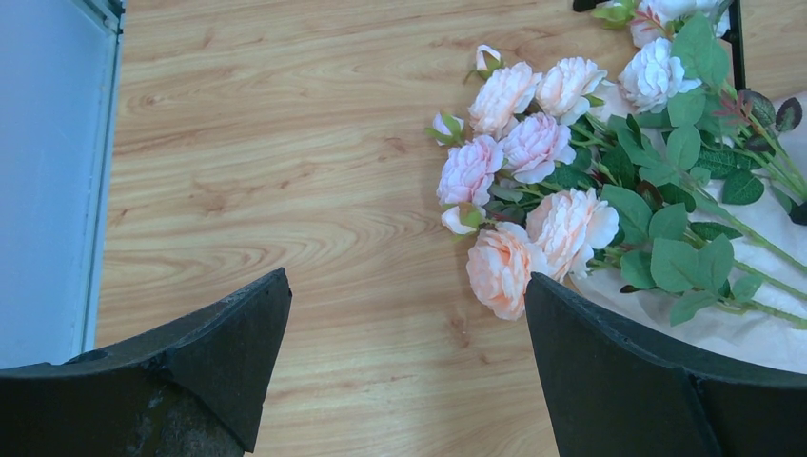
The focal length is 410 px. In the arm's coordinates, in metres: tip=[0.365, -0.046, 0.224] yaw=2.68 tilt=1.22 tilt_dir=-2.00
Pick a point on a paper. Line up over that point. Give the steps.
Paper: pixel (755, 338)
Going straight down, the gripper lands at: (427, 332)
Gap right in the picture ≈ 0.262 m
Gap up in the picture ≈ -0.007 m
Picture right, in the arm's axes = (cos(yaw), sin(yaw)) = (cos(2.68), sin(2.68)) = (-0.895, 0.445)
Picture up, in the arm's axes = (-sin(yaw), cos(yaw)) = (-0.445, -0.895)
Move = gap right × picture right + gap up × picture up = 0.262 × (-0.895, 0.445) + (-0.007) × (-0.445, -0.895) = (-0.231, 0.123) m
New position = tip + move = (0.365, -0.046) + (-0.231, 0.123) = (0.134, 0.077) m
Distance to move = √((-0.231)² + 0.123²) = 0.262 m
Lined up before the move (within 0.02 m)? 0.262 ≥ 0.02, so no
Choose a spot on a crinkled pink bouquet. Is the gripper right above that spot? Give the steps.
Crinkled pink bouquet: pixel (603, 178)
Going straight down, the gripper lands at: (427, 332)
Gap right in the picture ≈ 0.147 m
Gap up in the picture ≈ 0.119 m
Picture right, in the arm's axes = (cos(yaw), sin(yaw)) = (cos(2.68), sin(2.68)) = (-0.895, 0.445)
Picture up, in the arm's axes = (-sin(yaw), cos(yaw)) = (-0.445, -0.895)
Move = gap right × picture right + gap up × picture up = 0.147 × (-0.895, 0.445) + 0.119 × (-0.445, -0.895) = (-0.185, -0.041) m
New position = tip + move = (0.365, -0.046) + (-0.185, -0.041) = (0.180, -0.087) m
Distance to move = √((-0.185)² + (-0.041)²) = 0.189 m
Lined up (within 0.02 m)? 0.189 ≥ 0.02, so no
